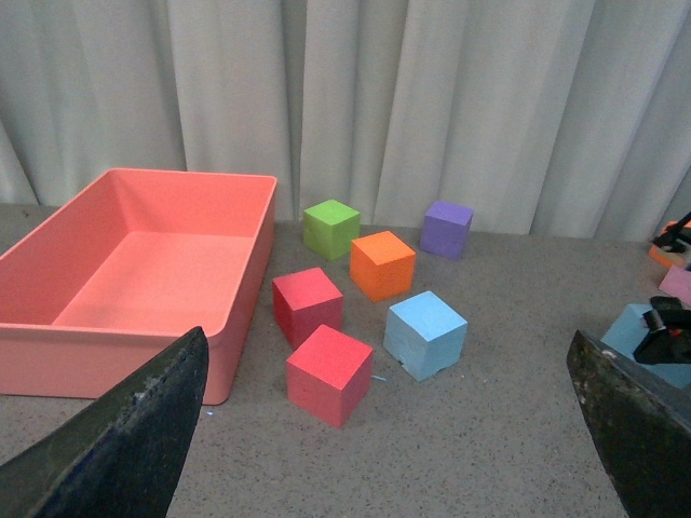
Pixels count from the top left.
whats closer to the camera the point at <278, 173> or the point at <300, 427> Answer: the point at <300, 427>
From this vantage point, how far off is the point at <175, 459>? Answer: 85 millimeters
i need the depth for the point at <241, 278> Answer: 417 millimeters
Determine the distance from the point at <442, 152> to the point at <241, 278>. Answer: 386 millimeters
